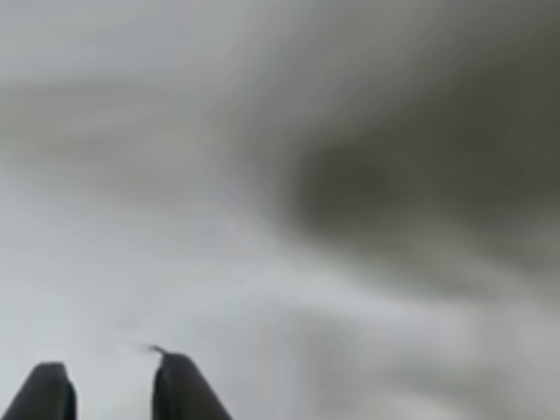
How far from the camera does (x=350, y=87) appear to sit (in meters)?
0.134

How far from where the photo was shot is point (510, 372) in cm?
14.0

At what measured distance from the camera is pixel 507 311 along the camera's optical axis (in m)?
0.136

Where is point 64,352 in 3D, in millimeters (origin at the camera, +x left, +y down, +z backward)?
(51, 34, -195)

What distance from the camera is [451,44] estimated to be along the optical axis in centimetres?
12.5

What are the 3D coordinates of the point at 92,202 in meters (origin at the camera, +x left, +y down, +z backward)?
(0.039, -0.001, -0.170)

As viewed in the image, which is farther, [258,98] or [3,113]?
[3,113]

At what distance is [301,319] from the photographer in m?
0.157

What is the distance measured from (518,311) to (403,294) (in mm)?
17

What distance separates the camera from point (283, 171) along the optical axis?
0.146 meters

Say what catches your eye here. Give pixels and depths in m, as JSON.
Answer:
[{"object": "white cloth", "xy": [449, 49], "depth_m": 0.125}]

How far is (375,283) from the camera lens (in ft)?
0.477

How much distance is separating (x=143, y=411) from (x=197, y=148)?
68 mm

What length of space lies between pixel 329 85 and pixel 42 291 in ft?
0.303

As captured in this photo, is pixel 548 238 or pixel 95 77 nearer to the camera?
pixel 548 238

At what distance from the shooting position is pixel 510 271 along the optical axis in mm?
133

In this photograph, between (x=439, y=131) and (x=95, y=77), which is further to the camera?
(x=95, y=77)

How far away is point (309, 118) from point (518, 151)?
32 mm
